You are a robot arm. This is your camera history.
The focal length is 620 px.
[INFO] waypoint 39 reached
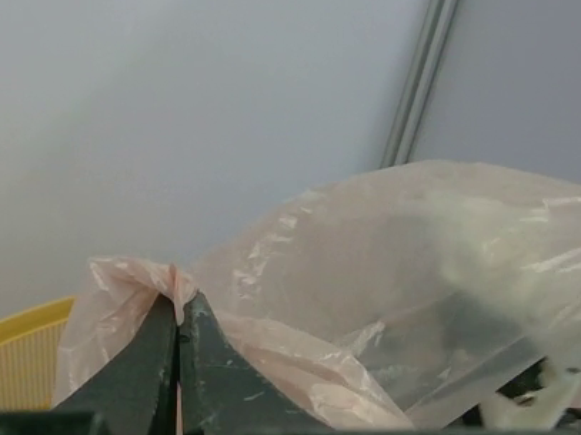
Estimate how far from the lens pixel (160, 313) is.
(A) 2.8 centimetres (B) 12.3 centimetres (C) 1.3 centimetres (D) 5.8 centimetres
B

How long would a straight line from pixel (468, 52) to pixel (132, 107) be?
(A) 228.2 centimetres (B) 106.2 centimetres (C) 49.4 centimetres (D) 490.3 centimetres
C

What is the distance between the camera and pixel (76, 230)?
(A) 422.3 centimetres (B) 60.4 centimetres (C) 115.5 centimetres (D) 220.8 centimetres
B

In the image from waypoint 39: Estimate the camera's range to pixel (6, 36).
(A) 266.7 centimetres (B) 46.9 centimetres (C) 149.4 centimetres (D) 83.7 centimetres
B

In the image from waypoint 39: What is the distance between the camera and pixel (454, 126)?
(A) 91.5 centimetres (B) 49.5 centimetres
A

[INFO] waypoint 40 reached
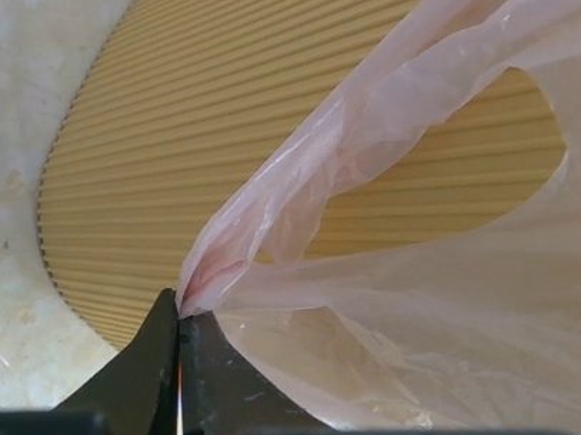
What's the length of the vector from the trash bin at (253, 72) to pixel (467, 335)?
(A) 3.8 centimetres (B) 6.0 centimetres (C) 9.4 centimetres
C

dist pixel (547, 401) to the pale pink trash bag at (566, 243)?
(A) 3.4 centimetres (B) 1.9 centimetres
A

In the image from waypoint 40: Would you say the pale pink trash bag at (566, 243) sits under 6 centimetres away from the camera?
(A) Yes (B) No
B

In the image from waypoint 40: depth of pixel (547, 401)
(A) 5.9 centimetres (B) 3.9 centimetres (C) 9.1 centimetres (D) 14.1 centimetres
D

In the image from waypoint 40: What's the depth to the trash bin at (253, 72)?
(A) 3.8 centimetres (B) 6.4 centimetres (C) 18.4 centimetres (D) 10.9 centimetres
C

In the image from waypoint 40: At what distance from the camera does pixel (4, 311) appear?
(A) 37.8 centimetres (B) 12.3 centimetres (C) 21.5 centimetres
C

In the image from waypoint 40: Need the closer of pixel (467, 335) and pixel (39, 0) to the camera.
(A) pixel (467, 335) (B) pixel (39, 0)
A

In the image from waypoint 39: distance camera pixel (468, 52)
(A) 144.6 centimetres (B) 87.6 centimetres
B

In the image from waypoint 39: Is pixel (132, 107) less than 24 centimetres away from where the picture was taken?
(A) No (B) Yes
A

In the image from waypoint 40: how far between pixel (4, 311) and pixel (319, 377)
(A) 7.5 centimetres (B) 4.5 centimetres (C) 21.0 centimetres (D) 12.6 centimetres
D

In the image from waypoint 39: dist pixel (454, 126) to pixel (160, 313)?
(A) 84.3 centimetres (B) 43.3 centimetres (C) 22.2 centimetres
A

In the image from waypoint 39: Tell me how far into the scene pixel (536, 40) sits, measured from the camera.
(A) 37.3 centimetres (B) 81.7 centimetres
B

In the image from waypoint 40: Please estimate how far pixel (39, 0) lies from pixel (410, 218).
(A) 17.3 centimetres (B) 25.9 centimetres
A

